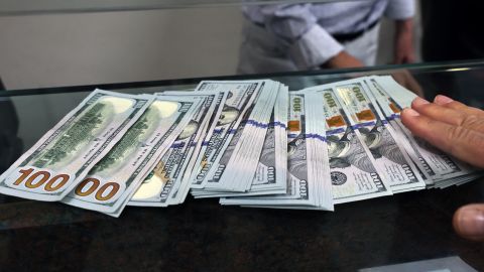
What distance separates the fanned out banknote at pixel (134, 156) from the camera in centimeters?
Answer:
57.2 cm
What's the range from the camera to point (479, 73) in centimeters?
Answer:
67.1 cm
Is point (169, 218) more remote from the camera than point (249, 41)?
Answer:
no
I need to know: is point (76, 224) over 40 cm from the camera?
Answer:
yes
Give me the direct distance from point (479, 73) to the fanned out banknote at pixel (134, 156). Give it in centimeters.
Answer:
35.6 cm
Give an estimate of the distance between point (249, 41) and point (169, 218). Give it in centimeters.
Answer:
35.1 cm
